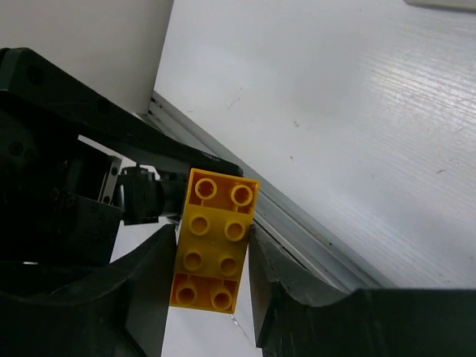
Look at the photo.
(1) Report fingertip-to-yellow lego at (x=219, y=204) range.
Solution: 1.4 centimetres.
